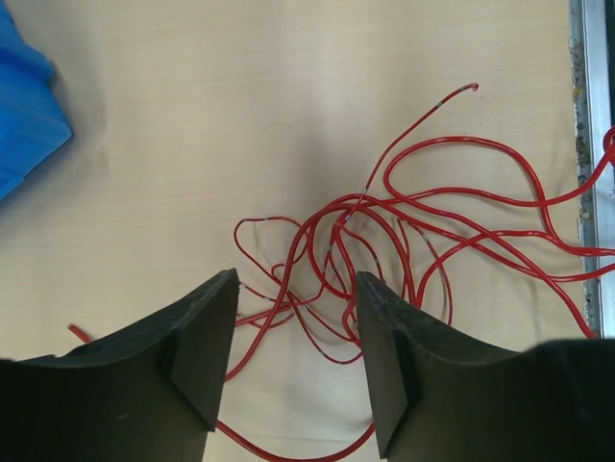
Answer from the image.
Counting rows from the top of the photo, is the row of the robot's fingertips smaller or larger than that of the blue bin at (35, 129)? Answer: Larger.
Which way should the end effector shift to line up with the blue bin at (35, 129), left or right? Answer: Left.
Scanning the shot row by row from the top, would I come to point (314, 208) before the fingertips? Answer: Yes.
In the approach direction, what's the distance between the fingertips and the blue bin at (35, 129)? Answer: Roughly 8.4 cm.
